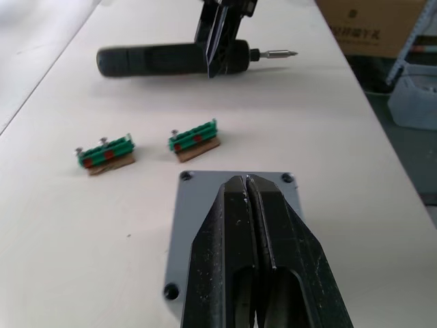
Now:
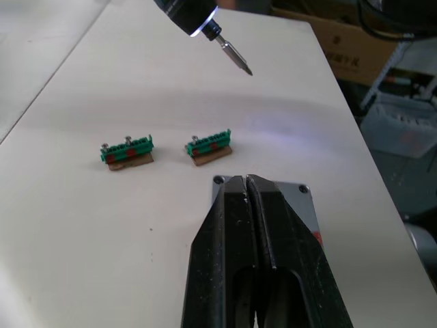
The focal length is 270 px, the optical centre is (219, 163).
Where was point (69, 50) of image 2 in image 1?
[56, 56]
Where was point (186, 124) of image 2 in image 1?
[170, 119]
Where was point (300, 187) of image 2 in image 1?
[284, 176]
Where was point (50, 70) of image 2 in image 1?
[36, 78]
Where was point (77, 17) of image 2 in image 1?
[66, 23]
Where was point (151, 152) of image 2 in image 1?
[132, 152]
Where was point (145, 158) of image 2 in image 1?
[125, 159]
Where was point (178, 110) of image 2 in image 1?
[163, 105]
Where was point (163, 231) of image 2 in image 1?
[141, 237]
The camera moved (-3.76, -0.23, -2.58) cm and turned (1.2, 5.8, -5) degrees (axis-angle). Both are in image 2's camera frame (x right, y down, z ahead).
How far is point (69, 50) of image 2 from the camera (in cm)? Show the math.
In image 1: (56, 56)
Lens distortion: small
Without the rotation = (56, 56) rotated by (-1.2, -5.8, 5) degrees = (29, 40)
Shift in x = 29 - 69 = -40 px
Pixels from centre = 29 - 219 = -190 px
Depth = (focal length * move right - pixels from centre * move ahead) / shift = (270 * (-3.76) - (-190) * (-2.58)) / (-40) = (-1015.2 - 490.2) / (-40) = -1505.4 / (-40) = 37.6 cm
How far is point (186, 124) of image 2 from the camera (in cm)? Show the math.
In image 1: (170, 119)
Lens distortion: small
Without the rotation = (170, 119) rotated by (-1.2, -5.8, 5) degrees = (145, 118)
Shift in x = 145 - 186 = -41 px
Pixels from centre = 145 - 219 = -74 px
Depth = (focal length * move right - pixels from centre * move ahead) / shift = (270 * (-3.76) - (-74) * (-2.58)) / (-41) = (-1015.2 - 190.92) / (-41) = -1206.12 / (-41) = 29.4 cm
